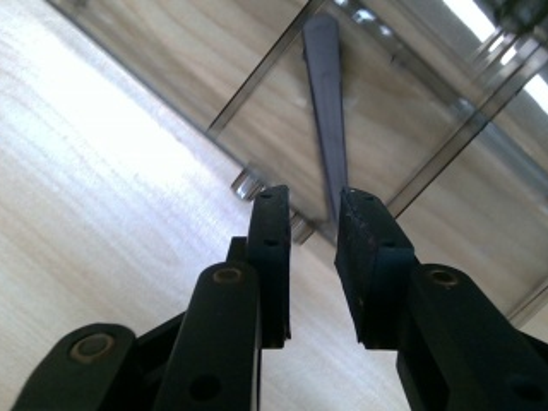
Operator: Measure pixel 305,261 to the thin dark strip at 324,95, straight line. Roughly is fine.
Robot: Approx. 69 millimetres.
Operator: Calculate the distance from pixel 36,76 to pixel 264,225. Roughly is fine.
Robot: Approx. 133 millimetres.
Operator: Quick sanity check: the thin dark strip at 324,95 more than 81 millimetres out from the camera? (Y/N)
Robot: Y.
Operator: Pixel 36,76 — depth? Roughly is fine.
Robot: Approx. 154 millimetres.
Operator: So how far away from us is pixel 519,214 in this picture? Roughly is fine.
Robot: Approx. 149 millimetres.
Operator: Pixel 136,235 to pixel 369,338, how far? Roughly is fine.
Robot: Approx. 117 millimetres.
